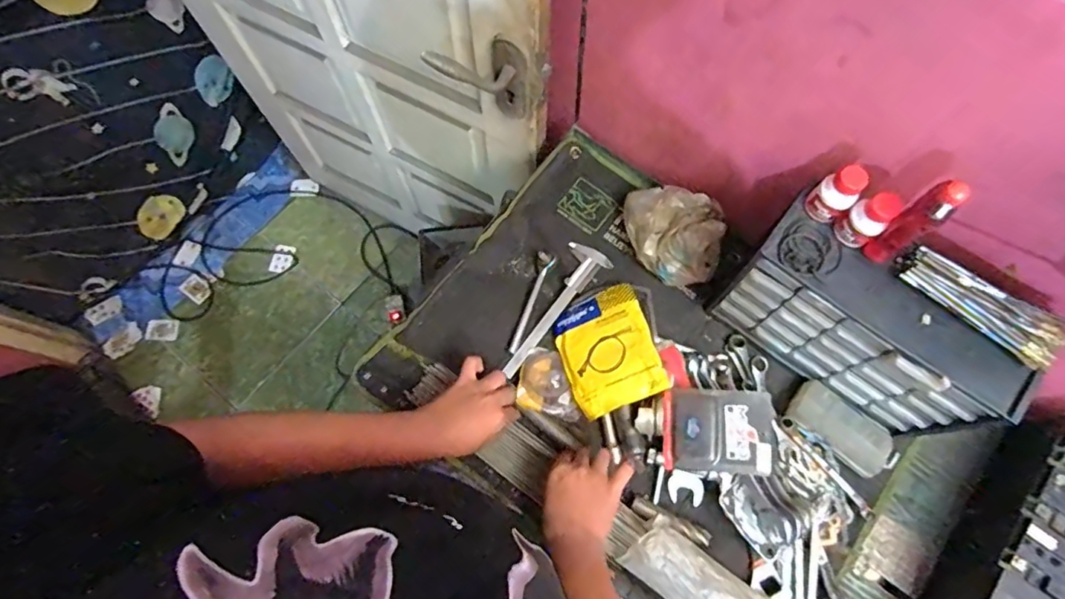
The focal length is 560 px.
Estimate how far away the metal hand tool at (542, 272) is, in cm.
81.2
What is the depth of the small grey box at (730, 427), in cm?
71.7
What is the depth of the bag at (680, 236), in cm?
79.7
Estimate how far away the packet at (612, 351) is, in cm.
76.0
